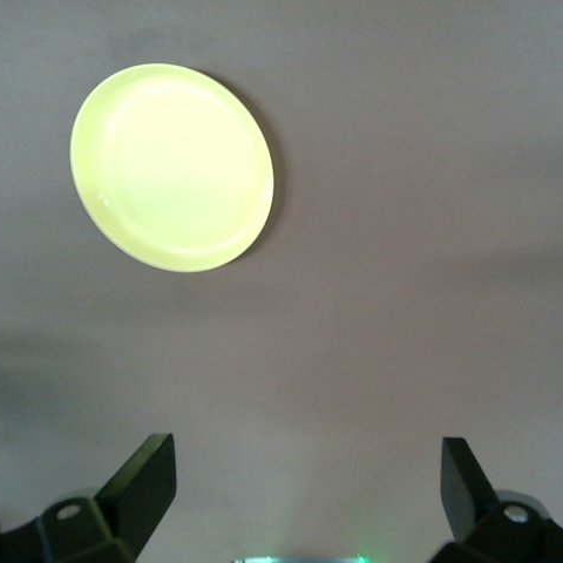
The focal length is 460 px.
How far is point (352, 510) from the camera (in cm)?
59.0
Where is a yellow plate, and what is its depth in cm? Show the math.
Location: (171, 164)
Edges: (94, 89), (249, 244)
Apparent size = √((249 - 94)² + (244 - 89)²) = 219 px
Actual size ≈ 18.6 cm
Distance from the camera = focal length · actual size / apparent size = 460 · 18.6 / 219 = 39.1 cm
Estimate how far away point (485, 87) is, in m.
0.380
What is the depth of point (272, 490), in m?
0.584
